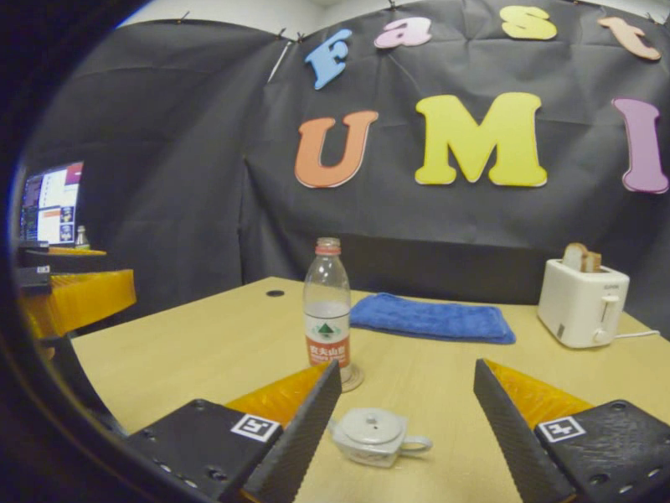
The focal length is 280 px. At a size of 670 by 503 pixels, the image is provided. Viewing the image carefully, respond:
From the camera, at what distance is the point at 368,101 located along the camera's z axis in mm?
799

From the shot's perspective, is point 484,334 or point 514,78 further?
point 514,78

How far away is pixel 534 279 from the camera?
1.873ft

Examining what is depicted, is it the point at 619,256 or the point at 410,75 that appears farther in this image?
the point at 410,75

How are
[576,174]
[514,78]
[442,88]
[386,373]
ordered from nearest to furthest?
[386,373]
[576,174]
[514,78]
[442,88]

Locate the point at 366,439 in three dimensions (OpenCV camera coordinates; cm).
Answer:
(1.4, 17.1, 17.3)

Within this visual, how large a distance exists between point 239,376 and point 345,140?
0.803m

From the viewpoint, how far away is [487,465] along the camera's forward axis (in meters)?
0.159

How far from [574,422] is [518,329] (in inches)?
21.82

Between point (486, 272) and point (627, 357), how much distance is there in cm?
45.2

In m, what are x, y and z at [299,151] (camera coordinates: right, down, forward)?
(-0.144, -0.406, 0.939)

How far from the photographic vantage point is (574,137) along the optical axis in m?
0.431

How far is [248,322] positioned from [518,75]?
101.7cm

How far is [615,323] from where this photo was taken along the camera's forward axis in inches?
11.07

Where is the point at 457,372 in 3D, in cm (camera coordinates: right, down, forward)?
(18.1, 21.5, 36.0)

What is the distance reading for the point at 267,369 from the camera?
399 millimetres

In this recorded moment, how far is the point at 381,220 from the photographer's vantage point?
2.635ft

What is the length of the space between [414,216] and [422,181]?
0.382ft

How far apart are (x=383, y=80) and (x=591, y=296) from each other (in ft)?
3.039

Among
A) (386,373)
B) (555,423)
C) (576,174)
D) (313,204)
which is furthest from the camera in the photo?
(313,204)

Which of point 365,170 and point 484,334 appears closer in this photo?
point 484,334

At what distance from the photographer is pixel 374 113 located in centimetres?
78.9

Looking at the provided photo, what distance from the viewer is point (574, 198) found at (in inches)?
18.09
